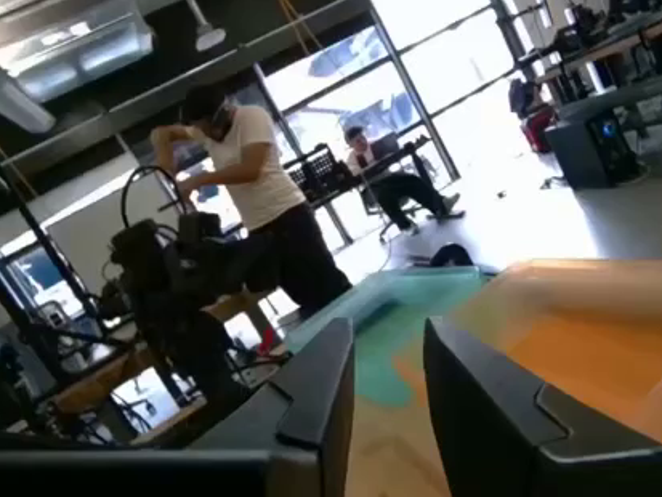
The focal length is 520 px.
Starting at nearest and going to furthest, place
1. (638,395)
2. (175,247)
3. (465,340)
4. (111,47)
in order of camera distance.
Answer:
(465,340) → (638,395) → (175,247) → (111,47)

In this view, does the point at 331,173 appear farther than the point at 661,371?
Yes

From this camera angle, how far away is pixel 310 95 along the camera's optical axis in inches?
173.64

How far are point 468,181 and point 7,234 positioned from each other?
11.626 feet

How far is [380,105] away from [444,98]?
22.65 inches

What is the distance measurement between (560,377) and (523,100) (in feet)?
14.131

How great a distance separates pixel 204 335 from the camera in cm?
72.7

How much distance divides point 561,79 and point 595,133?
484mm

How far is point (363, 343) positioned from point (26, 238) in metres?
3.455

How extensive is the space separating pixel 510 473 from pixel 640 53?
3.835m

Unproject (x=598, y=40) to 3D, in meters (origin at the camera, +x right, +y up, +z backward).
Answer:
(1.660, 1.286, -3.182)

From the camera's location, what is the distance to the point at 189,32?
429.2 cm

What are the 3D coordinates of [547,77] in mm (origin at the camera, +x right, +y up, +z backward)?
(1521, 1198, -3626)

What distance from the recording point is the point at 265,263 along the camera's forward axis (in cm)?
66.5

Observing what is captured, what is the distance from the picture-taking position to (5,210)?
345.4 cm

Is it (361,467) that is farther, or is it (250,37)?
(250,37)

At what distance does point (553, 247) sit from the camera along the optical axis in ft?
9.210

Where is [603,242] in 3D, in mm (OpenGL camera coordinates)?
(1363, 28, -2552)

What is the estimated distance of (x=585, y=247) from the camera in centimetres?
260.1

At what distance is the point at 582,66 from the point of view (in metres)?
3.363

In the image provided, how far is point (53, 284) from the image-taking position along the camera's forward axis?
11.436ft

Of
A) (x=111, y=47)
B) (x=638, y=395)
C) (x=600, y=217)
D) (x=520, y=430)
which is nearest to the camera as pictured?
(x=520, y=430)

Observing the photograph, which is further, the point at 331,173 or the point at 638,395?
the point at 331,173
